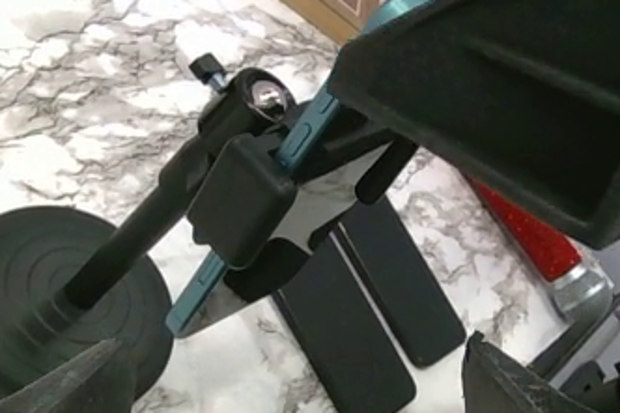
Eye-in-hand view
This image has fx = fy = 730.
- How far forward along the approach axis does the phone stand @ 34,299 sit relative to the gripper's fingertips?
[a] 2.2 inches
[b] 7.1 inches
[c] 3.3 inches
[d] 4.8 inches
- [d] 4.8 inches
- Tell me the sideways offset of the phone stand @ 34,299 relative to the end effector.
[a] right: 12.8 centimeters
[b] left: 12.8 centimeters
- [b] left: 12.8 centimeters
